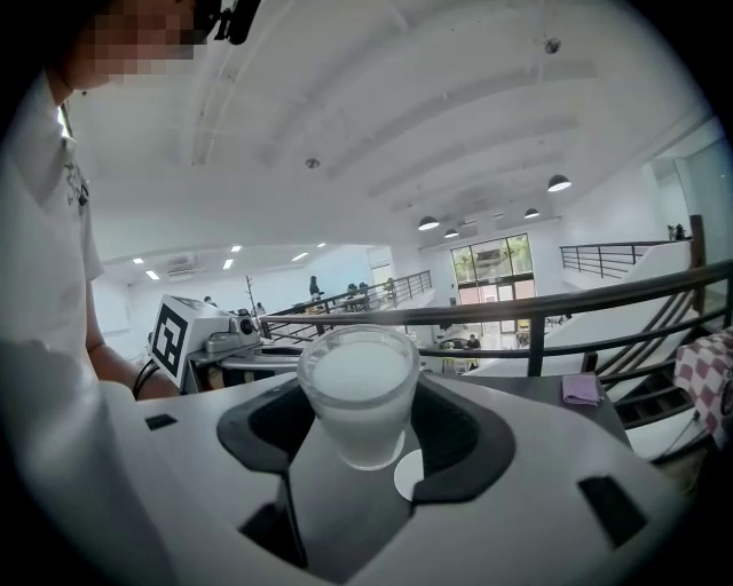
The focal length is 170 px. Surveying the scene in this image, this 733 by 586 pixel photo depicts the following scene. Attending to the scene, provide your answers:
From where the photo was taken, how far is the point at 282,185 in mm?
2868

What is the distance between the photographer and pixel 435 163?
349.9 cm

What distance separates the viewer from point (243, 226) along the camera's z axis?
250.9cm

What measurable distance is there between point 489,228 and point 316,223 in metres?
6.020

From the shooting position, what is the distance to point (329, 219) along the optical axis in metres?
3.896

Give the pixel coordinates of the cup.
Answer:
(357, 395)

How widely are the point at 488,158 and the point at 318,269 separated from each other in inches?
286.32

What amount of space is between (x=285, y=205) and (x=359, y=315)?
302.2 centimetres

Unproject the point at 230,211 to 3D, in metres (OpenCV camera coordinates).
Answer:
(-2.189, -1.311, 2.299)

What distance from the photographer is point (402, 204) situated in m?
5.303

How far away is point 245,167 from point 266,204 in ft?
2.475

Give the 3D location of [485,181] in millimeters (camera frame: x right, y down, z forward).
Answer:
(3583, -3229, 4003)

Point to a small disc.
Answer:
(409, 475)

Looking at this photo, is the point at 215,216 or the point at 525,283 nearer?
the point at 215,216

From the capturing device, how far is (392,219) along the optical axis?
5773 mm

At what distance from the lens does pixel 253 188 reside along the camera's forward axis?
2483mm

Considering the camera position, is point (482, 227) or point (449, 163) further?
point (482, 227)

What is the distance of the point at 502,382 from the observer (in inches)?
20.42

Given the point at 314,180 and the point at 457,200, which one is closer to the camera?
the point at 314,180
